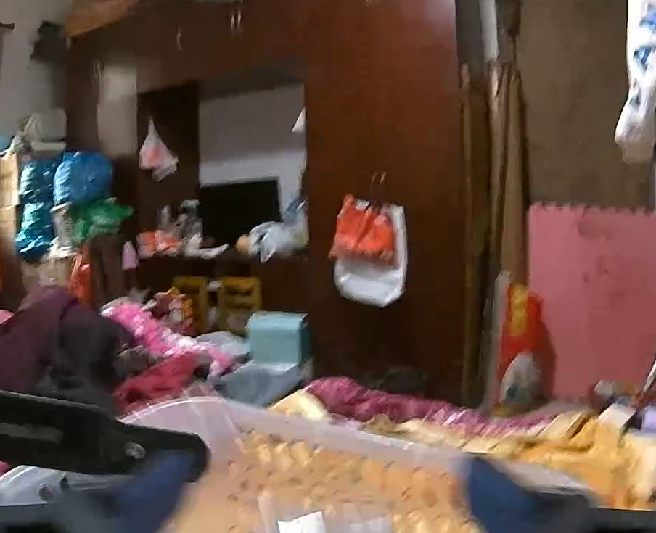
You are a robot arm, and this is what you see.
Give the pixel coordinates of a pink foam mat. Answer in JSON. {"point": [596, 296]}
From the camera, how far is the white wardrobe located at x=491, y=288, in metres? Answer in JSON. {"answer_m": null}
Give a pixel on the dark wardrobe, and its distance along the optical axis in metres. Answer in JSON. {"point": [376, 136], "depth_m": 2.39}
